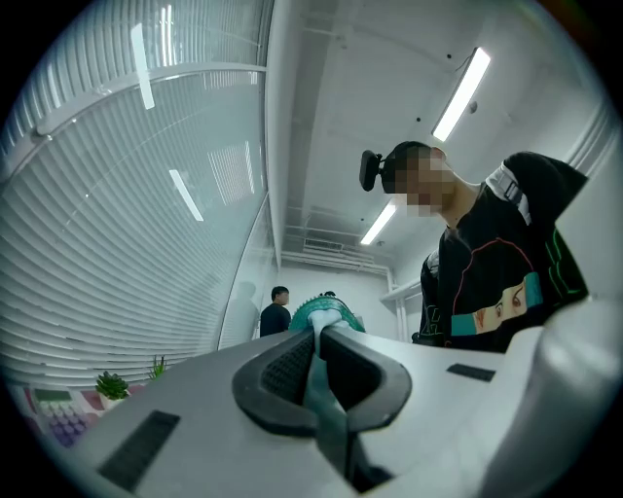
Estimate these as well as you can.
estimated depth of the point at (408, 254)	333 centimeters
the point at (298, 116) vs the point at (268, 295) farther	the point at (268, 295)
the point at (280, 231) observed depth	277 centimeters
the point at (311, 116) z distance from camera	162 centimeters
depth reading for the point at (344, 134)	175 centimeters
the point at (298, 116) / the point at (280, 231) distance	194 centimeters
